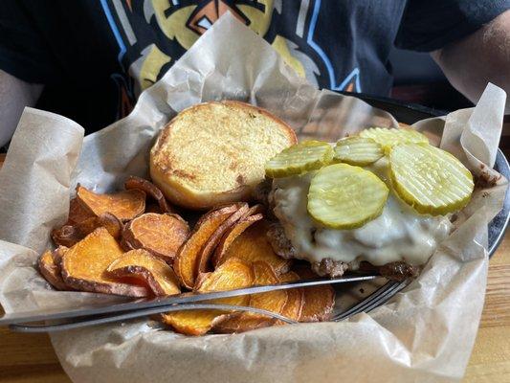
From the lens, the metal fork is about 39 centimetres away.
The camera sees the melted provolone cheese at a depth of 42 centimetres.
From the camera's viewpoint, the farther of the pickle slice near (430, 178) and the golden brown bun is the golden brown bun.
The vector from the metal fork near (139, 313) to the golden brown bun near (215, 152) has a length of 15 centimetres.
The photo places point (184, 286) at a depth of 43 centimetres.
The scene depth at point (218, 125) is 53 centimetres.
The straight-line distance between the pickle slice near (430, 178) and the melted provolone cheese near (365, 238) is 5 centimetres.
